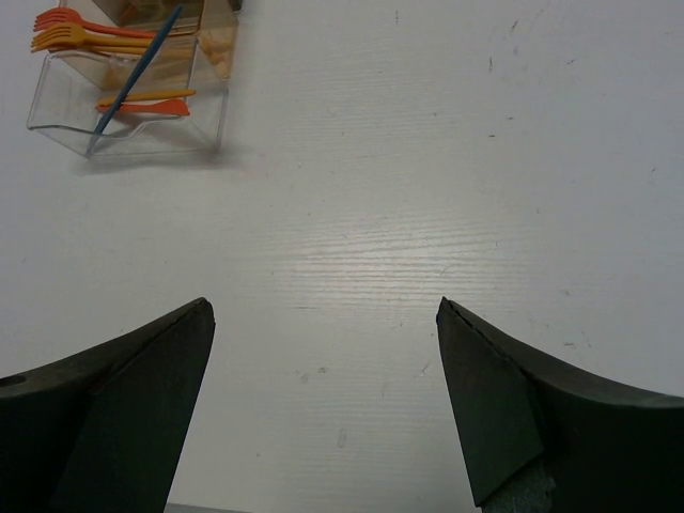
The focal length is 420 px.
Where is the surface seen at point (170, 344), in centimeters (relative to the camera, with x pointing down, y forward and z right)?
(2.2, 11.2, -4.6)

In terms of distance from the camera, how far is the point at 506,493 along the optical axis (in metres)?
0.089

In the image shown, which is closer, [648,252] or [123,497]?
[123,497]

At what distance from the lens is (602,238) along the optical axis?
0.307 metres

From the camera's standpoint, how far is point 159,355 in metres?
0.106

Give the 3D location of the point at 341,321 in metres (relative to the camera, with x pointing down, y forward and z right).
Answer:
(0.046, 0.333, -0.001)

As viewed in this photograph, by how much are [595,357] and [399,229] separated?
16.9 centimetres

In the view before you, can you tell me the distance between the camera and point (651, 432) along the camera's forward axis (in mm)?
48

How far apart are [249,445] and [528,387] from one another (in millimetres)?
295

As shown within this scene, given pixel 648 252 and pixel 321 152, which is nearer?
pixel 648 252

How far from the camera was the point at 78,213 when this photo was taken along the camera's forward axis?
0.417 m

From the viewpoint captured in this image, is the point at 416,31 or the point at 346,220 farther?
the point at 416,31

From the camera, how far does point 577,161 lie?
32.4 cm

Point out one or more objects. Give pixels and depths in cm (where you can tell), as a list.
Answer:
- blue stick (137,75): 37.7 cm
- clear bin (134,118)

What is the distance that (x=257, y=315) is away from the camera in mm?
350

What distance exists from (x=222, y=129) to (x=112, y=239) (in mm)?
150

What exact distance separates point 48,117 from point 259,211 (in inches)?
8.80

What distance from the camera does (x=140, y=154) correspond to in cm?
41.8
